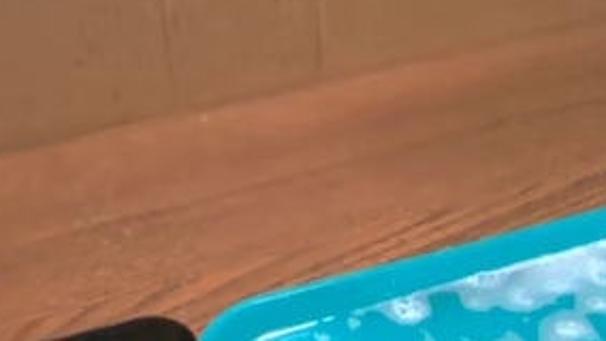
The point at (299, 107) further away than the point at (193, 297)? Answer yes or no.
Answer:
Yes
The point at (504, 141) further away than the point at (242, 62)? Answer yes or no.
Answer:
No
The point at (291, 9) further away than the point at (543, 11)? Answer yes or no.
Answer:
No
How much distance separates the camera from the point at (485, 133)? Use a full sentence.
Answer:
In this image, the depth of the point at (485, 133) is roughly 0.558 m.
